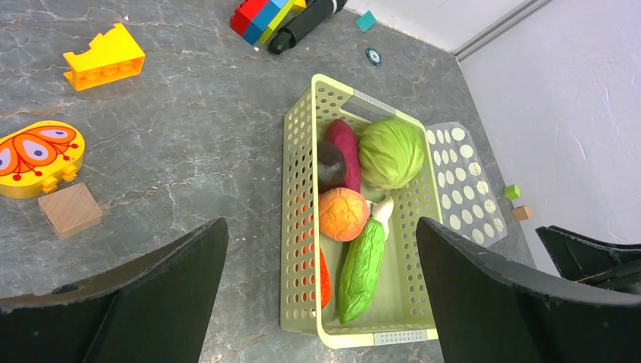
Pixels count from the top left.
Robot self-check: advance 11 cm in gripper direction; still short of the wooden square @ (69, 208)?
No.
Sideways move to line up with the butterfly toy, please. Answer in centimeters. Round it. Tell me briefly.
For the butterfly toy: 21 cm to the left.
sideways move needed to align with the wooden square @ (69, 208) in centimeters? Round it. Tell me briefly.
About 19 cm to the left, I think.
